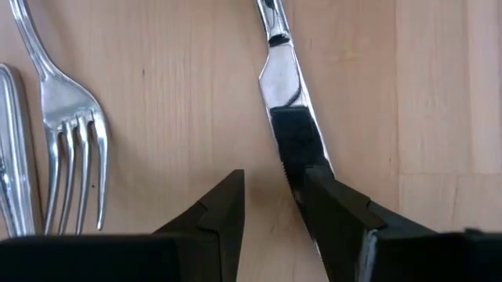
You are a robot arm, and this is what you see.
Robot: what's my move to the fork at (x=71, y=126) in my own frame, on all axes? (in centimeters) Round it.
9 cm left, 2 cm up and 1 cm forward, gripper frame.
